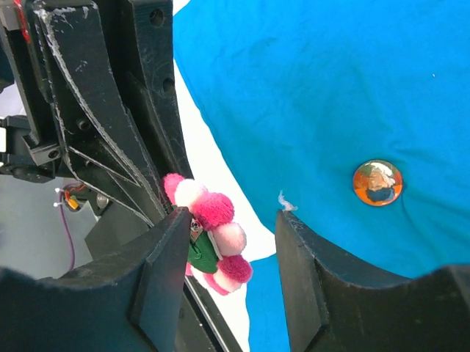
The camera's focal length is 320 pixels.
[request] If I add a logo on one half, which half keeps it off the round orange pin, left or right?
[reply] left
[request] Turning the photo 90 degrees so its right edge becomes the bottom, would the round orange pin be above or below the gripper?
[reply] below
